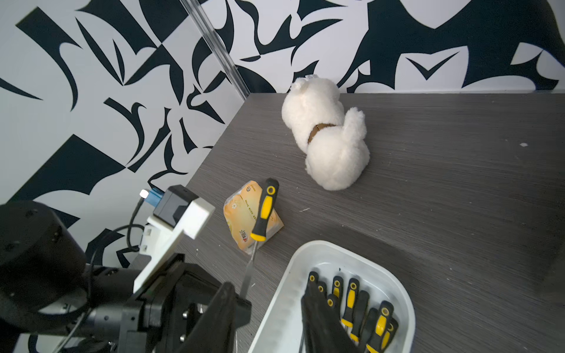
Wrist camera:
Of pixel (170,292) and pixel (226,64), is the latter farther from the camera? -> yes
Of pixel (402,331) and pixel (470,135), is the latter farther from the camera? -> yes
Of pixel (145,269) and pixel (290,57), is the latter farther from the camera? -> yes
Give me the depth of pixel (121,296). Give it in centimetres. No need to be exact. -> Pixel (121,296) sits about 18 cm away.
What is the distance between pixel (121,296) and pixel (170,292), measured point to point (centimetres)? No need to be exact. -> Roughly 5 cm in a straight line.
I need the actual distance from pixel (226,64) to pixel (470,135), not the on-screen one. Give it in centimetres. No need to be exact. -> 72 cm or so.
I want to know how far pixel (402,331) is from pixel (145,269). Give it in centimetres. No need to be exact. -> It's about 30 cm.
